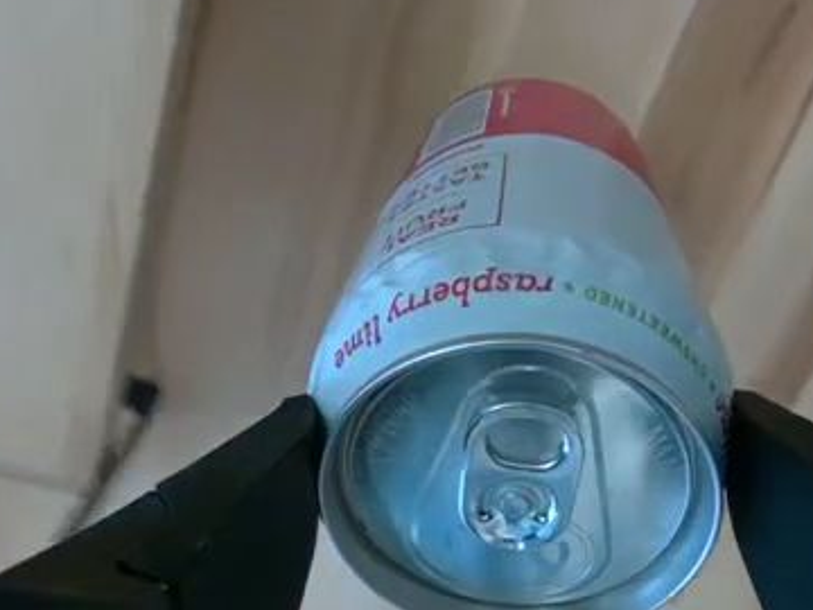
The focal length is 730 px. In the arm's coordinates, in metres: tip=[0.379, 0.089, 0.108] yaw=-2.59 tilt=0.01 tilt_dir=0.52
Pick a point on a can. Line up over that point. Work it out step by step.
Can: pixel (522, 369)
Going straight down, the gripper lands at: (522, 433)
Gap right in the picture ~ -0.001 m
Gap up in the picture ~ 0.014 m
Picture right, in the arm's axes = (cos(yaw), sin(yaw)) = (cos(-2.59), sin(-2.59)) = (-0.852, -0.524)
Picture up, in the arm's axes = (-sin(yaw), cos(yaw)) = (0.524, -0.852)
Move = gap right * picture right + gap up * picture up = -0.001 * (-0.852, -0.524) + 0.014 * (0.524, -0.852) = (0.008, -0.011) m
Target = tip + move = (0.379, 0.089) + (0.008, -0.011) = (0.387, 0.078) m
Distance to move = sqrt(0.008**2 + (-0.011)**2) = 0.014 m
Lined up before the move (within 0.02 m)? 0.014 < 0.02, so yes
